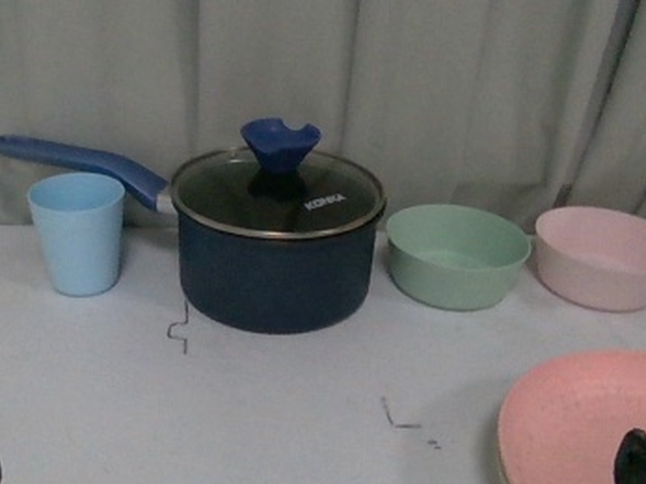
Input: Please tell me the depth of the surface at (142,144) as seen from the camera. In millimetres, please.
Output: 651 millimetres
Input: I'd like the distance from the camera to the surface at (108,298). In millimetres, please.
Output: 600 millimetres
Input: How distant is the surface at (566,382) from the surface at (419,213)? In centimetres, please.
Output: 23.9 centimetres
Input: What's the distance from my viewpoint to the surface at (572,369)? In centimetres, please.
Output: 51.1 centimetres
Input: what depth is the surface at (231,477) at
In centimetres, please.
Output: 43.7 centimetres
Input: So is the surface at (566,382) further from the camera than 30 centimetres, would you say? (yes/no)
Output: yes
